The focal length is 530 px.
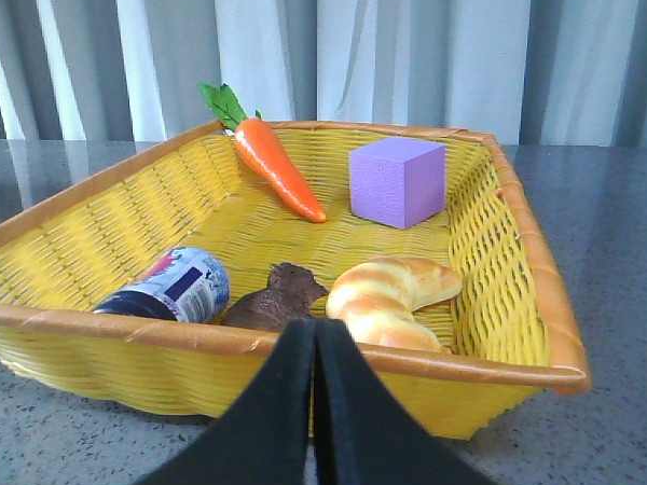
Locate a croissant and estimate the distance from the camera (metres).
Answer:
(387,295), 0.290 metres

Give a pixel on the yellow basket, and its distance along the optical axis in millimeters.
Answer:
[135, 332], 197 millimeters

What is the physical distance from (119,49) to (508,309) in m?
0.666

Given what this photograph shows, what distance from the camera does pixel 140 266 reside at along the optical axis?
0.378 m

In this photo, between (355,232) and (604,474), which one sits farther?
(355,232)

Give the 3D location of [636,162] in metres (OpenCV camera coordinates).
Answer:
(0.383, -0.099, 0.660)

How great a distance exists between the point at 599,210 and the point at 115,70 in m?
0.641

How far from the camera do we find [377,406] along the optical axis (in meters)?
0.077

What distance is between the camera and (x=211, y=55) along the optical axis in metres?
0.731

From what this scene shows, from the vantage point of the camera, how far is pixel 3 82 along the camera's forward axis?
0.739 meters

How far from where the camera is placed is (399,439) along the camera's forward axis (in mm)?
68

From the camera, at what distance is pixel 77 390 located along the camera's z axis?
0.815ft

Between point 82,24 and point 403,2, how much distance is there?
1.433ft

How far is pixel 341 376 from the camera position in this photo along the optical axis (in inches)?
3.41

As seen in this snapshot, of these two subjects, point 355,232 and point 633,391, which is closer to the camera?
point 633,391

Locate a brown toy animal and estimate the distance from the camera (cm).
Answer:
[279,295], 29.3 cm

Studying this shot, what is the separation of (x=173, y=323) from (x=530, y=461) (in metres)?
0.170

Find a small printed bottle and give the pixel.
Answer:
(171, 290)

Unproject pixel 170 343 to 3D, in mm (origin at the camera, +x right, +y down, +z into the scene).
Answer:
(-56, 37, 196)

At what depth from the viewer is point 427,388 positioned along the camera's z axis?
20.2 cm

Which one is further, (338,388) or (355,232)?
(355,232)
